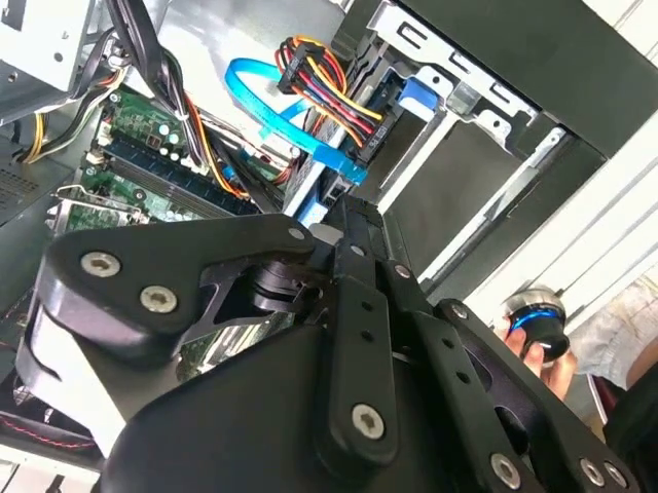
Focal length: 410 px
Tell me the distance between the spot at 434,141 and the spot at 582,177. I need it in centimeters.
7 cm.

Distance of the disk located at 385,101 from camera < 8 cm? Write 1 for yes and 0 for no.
0

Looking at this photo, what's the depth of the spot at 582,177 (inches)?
7 in.

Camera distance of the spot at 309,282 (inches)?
4 in.

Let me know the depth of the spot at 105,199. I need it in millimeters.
354 mm.

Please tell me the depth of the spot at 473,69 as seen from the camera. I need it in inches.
6 in.

